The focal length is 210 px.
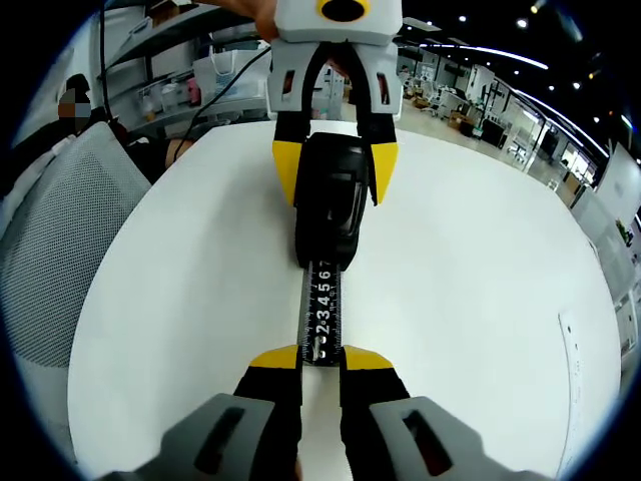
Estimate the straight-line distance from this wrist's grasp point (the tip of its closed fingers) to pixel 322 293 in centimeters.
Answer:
3.3

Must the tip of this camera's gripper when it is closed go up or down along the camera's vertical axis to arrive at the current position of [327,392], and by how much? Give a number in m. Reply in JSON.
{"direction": "down", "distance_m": 0.029}

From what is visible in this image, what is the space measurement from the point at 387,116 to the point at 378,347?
0.161 metres

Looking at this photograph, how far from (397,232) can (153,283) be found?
238 millimetres

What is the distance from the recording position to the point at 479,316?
0.144m

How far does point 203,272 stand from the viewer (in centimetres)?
15.8

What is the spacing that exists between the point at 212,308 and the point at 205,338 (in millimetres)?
24

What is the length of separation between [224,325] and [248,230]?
3.58 inches

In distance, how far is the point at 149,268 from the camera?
0.153 m

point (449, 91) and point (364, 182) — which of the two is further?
point (449, 91)

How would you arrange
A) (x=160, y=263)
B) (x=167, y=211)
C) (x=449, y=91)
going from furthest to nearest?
(x=449, y=91)
(x=167, y=211)
(x=160, y=263)

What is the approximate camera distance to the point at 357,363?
3.39 inches

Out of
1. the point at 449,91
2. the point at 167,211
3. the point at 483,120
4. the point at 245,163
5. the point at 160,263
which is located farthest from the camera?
the point at 449,91

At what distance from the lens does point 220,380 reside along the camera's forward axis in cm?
10.6

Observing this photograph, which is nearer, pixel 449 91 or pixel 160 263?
pixel 160 263

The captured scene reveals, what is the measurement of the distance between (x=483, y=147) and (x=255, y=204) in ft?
15.026

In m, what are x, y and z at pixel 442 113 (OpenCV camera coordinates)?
(2.681, -3.035, 3.607)

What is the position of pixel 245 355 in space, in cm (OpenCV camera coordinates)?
(-5.2, 7.2, 12.0)

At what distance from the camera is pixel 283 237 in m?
0.186

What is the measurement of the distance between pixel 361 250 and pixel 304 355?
0.340 ft

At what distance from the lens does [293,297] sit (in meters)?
0.151

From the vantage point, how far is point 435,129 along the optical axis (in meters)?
2.979

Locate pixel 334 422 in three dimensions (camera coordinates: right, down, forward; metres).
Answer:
(0.005, 0.108, 0.097)

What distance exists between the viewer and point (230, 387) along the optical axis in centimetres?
10.5

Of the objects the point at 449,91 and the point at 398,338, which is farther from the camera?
the point at 449,91

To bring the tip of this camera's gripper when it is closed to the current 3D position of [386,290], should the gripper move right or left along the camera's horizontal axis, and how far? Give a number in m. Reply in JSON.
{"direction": "right", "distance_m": 0.044}

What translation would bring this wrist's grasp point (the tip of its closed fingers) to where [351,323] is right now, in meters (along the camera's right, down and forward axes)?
(0.014, -0.008, 0.016)
